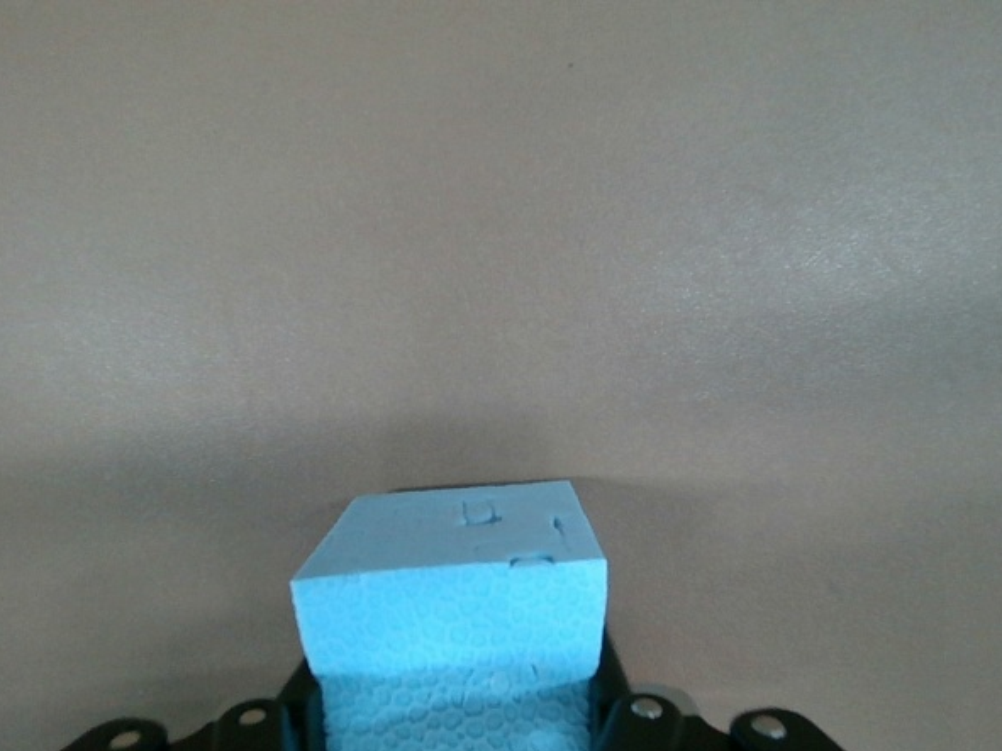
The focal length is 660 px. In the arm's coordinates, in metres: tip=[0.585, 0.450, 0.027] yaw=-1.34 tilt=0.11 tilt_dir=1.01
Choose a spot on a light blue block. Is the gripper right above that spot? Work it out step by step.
Light blue block: at (455, 636)
Where the gripper would land: (466, 648)
Gap right in the image ~ 0.003 m
Gap up in the image ~ 0.019 m
Image right, in the arm's axes = (cos(yaw), sin(yaw)) = (cos(-1.34), sin(-1.34)) = (0.229, -0.973)
Image up, in the arm's axes = (-sin(yaw), cos(yaw)) = (0.973, 0.229)
Move = gap right * image right + gap up * image up = 0.003 * (0.229, -0.973) + 0.019 * (0.973, 0.229) = (0.019, 0.001) m
Goal = tip + move = (0.585, 0.450) + (0.019, 0.001) = (0.604, 0.451) m
Distance to move = sqrt(0.019**2 + 0.001**2) = 0.019 m
Lined up (within 0.02 m)? 0.019 < 0.02, so yes
